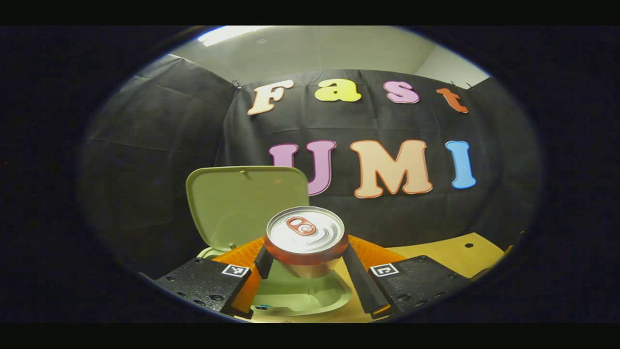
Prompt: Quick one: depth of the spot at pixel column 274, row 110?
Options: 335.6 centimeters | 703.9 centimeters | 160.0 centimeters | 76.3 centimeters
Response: 76.3 centimeters

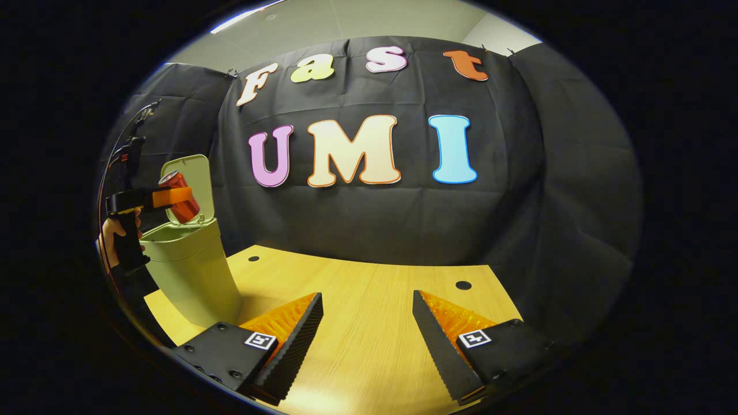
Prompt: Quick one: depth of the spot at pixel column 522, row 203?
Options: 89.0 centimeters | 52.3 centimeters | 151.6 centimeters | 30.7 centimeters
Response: 52.3 centimeters

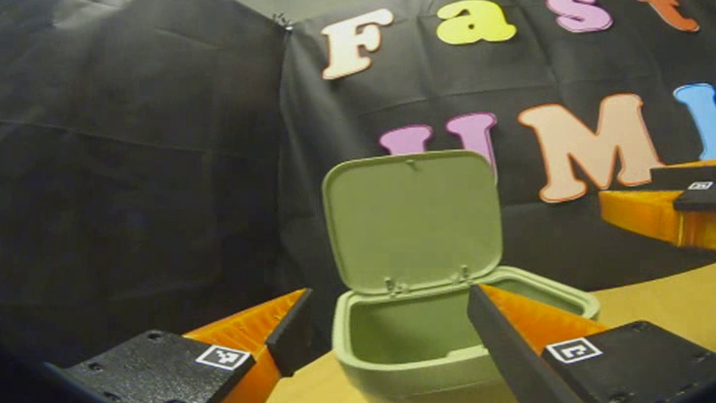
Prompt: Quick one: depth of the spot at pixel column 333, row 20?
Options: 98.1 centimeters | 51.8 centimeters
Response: 98.1 centimeters

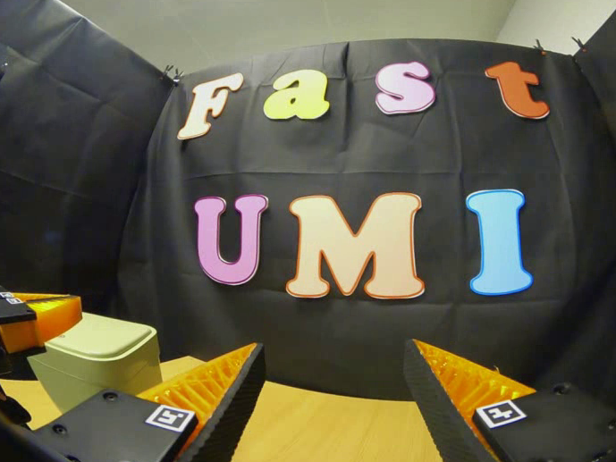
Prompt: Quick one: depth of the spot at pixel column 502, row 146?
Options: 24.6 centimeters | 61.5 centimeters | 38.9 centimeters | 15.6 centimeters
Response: 61.5 centimeters

